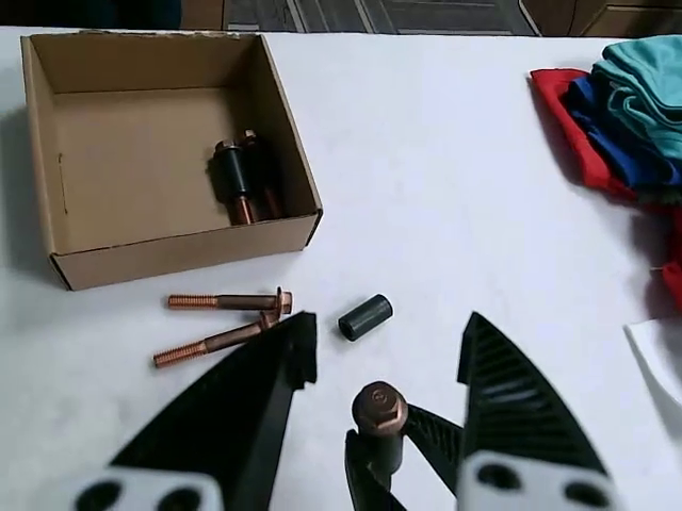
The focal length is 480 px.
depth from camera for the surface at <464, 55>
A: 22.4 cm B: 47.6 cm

B: 47.6 cm

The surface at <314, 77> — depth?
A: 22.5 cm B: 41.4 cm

B: 41.4 cm

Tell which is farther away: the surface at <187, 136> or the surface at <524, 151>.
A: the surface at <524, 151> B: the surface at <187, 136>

A: the surface at <524, 151>

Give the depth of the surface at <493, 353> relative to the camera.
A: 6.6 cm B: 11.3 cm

B: 11.3 cm

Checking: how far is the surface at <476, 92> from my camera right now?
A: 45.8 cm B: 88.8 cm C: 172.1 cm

A: 45.8 cm

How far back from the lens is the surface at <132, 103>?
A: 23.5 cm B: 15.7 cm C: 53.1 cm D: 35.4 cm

D: 35.4 cm

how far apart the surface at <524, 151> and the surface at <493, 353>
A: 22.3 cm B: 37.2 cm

B: 37.2 cm

